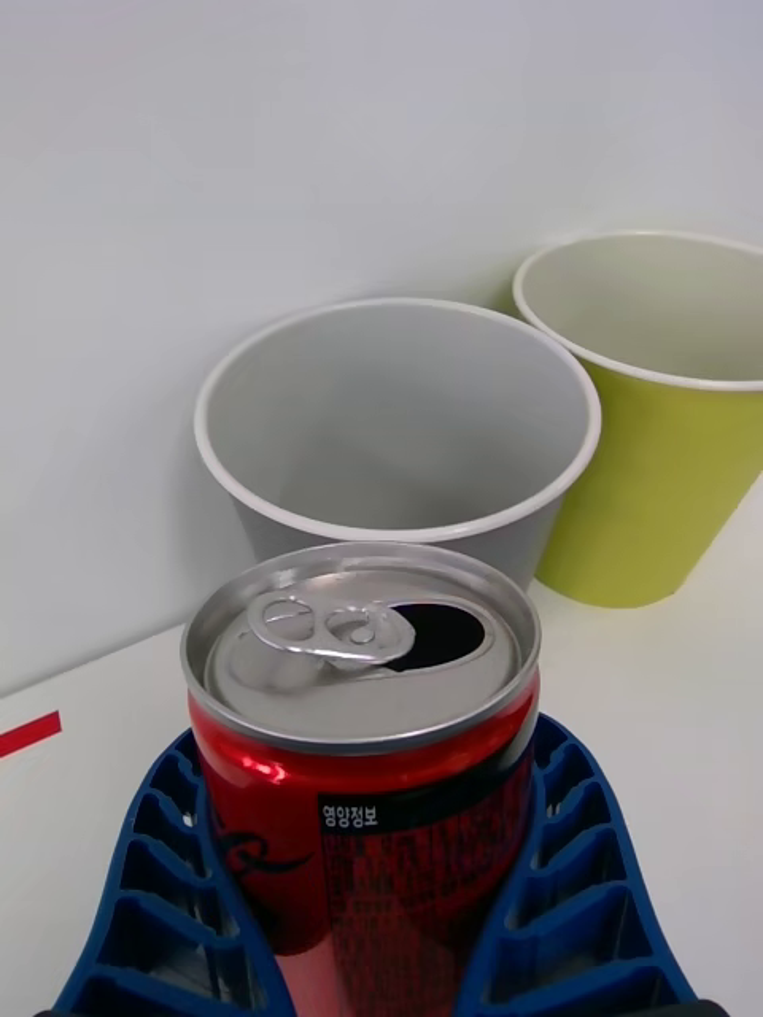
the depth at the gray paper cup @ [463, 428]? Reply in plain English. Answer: The gray paper cup @ [463, 428] appears at a camera distance of 42.6 cm.
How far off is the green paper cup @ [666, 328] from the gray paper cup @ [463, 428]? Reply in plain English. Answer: Taking depth into account, the gray paper cup @ [463, 428] and the green paper cup @ [666, 328] are 20.1 cm apart.
